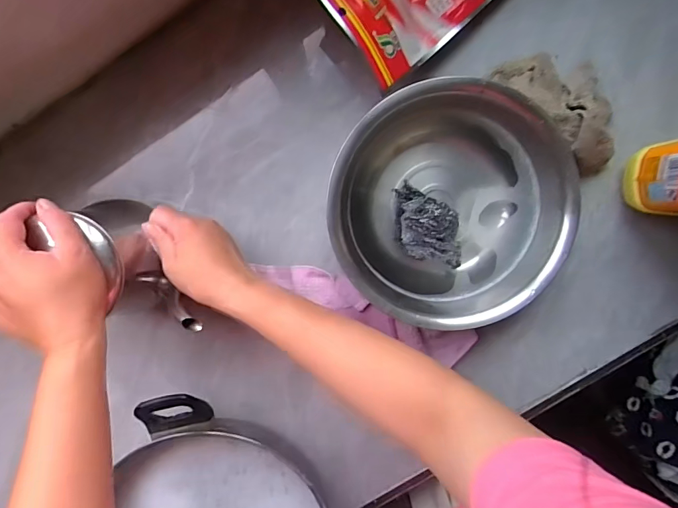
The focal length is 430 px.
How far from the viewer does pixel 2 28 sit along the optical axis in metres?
0.364

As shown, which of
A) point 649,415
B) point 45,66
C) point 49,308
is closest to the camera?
point 49,308

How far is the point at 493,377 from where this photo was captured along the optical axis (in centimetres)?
50.4

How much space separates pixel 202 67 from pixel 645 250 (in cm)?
53.3

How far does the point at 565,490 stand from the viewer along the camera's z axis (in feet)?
0.773

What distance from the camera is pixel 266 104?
0.474 meters

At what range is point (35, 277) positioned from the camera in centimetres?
30.7

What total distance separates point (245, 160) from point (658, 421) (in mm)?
795

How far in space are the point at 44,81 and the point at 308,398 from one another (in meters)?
0.442

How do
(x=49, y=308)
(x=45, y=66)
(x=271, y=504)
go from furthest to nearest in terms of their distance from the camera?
(x=271, y=504)
(x=45, y=66)
(x=49, y=308)

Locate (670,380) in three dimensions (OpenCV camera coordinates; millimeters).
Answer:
(566, 216, 736)

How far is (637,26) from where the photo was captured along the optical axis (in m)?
0.454

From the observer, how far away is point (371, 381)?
0.346 metres

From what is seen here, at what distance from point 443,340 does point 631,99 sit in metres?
0.333

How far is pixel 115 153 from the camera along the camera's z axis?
478mm

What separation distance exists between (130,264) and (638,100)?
550mm

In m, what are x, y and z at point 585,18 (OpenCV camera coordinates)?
(0.266, -0.254, 0.464)

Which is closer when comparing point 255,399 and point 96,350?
point 96,350

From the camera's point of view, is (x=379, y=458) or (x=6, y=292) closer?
(x=6, y=292)

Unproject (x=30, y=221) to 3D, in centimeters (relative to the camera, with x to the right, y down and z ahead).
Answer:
(-24.5, -2.6, 34.2)

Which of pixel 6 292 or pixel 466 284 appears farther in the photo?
pixel 466 284

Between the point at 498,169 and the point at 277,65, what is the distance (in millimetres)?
263

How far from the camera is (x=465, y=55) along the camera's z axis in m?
0.444
